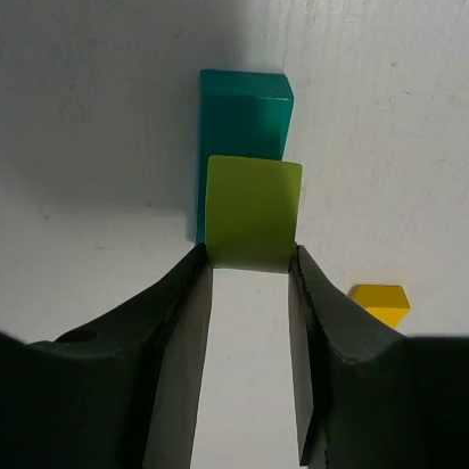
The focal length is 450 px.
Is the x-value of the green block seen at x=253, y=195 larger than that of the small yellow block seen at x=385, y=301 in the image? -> No.
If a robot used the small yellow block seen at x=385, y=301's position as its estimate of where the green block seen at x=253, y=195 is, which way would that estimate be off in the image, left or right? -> Right.
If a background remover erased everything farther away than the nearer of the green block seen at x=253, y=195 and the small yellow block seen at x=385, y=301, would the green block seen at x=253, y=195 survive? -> Yes.
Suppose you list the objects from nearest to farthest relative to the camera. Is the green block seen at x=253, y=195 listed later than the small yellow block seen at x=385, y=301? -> No.
